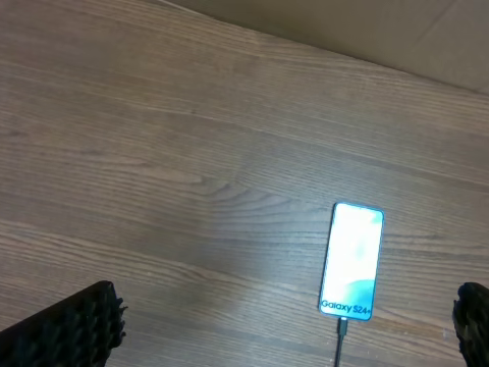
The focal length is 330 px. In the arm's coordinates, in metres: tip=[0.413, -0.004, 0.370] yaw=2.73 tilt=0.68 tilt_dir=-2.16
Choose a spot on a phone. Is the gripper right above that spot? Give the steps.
Phone: at (358, 220)
Spot straight below the gripper: (238, 264)
Offset right in the image: about 0.172 m
Offset up in the image: about 0.064 m
Image right, in the arm's axes = (cos(yaw), sin(yaw)) = (cos(2.73), sin(2.73)) = (-0.916, 0.400)
Image up, in the arm's axes = (-sin(yaw), cos(yaw)) = (-0.400, -0.916)
Move = offset right * image right + offset up * image up = 0.172 * (-0.916, 0.400) + 0.064 * (-0.400, -0.916) = (-0.183, 0.010) m
New position = tip + move = (0.413, -0.004) + (-0.183, 0.010) = (0.230, 0.006) m
Length of the move = sqrt((-0.183)^2 + 0.010^2) = 0.183 m
Lined up (within 0.02 m)? 0.183 >= 0.02, so no
